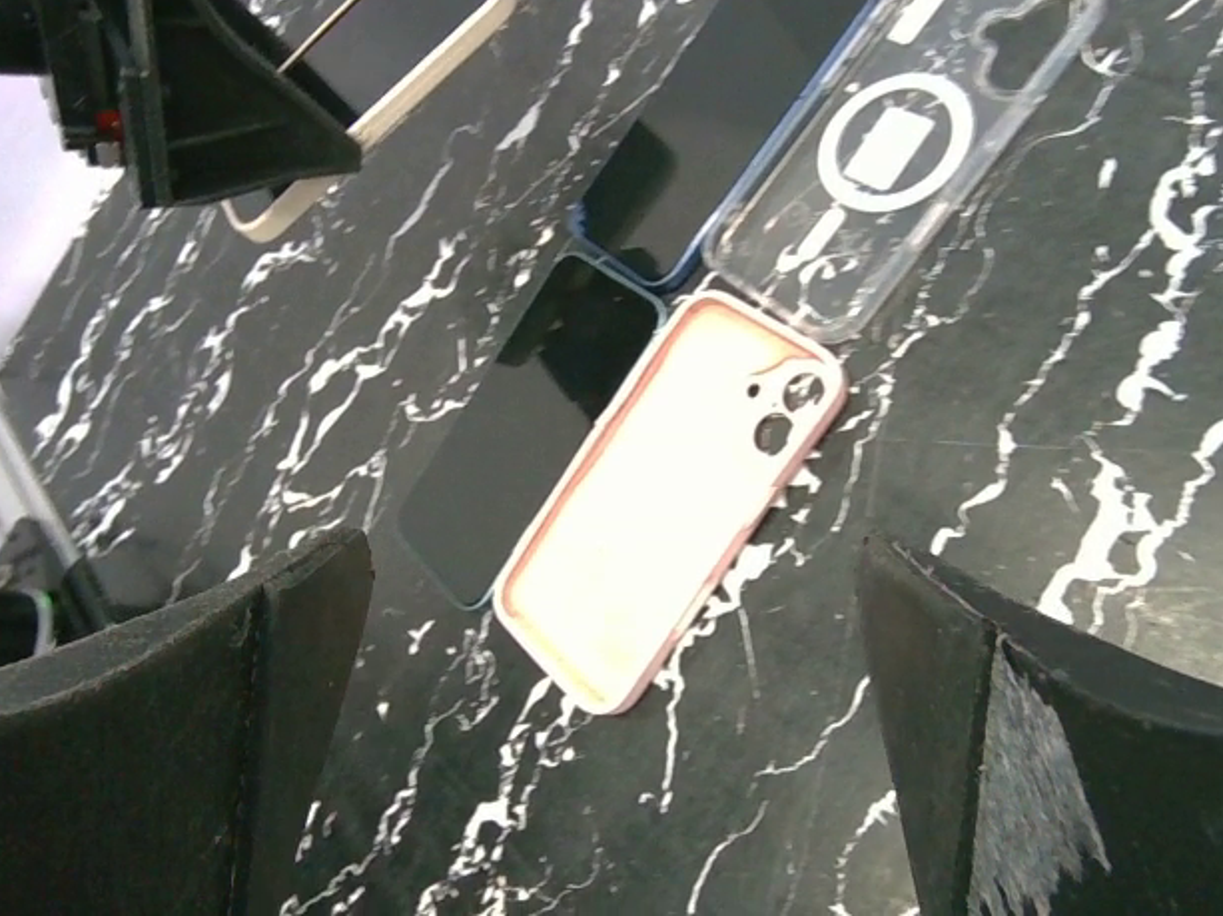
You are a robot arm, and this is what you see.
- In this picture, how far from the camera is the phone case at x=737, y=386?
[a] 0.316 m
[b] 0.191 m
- [a]
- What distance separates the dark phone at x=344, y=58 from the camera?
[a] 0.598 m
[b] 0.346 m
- [b]
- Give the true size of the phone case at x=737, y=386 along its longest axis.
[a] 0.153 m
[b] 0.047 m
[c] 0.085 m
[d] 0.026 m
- [a]
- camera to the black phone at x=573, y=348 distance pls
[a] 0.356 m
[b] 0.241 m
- [a]
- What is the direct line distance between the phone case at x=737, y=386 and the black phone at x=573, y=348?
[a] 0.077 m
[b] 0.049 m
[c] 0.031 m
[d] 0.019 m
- [a]
